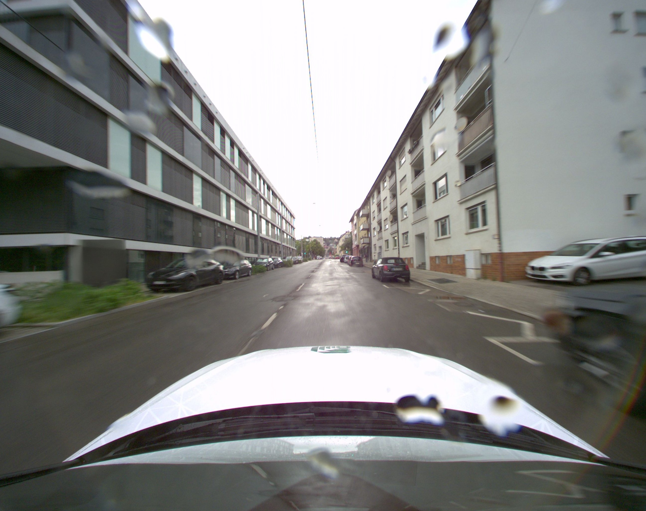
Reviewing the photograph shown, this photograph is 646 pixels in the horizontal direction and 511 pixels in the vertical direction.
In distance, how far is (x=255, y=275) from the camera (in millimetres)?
21137

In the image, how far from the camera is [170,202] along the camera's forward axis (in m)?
17.7

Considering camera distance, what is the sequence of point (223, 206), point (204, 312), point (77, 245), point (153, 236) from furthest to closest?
point (223, 206)
point (153, 236)
point (77, 245)
point (204, 312)

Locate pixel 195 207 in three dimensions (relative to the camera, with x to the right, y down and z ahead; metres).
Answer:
(-11.55, -4.05, 21.18)

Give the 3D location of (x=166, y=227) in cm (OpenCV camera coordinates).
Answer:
(-1182, -192, 1772)

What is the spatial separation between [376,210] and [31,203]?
114ft

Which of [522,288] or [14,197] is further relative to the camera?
[14,197]

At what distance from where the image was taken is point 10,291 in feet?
17.1

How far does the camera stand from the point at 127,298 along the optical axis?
322 inches

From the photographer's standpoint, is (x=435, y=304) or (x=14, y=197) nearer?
(x=435, y=304)

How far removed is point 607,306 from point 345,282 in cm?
1113

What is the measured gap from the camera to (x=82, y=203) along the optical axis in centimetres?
1171

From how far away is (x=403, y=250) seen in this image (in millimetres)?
25294

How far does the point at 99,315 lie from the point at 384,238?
30.6 meters

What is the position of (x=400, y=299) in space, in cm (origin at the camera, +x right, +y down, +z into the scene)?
(244, 150, 813)

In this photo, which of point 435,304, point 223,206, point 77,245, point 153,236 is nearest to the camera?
point 435,304

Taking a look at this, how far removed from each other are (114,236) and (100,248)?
0.90 m

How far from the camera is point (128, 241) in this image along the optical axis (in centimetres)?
1394

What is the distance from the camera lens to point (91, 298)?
23.8 ft

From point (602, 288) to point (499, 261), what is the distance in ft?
31.4

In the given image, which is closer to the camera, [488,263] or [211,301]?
[211,301]

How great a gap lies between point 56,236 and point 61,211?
4.01ft

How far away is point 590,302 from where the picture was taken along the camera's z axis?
2.59 metres
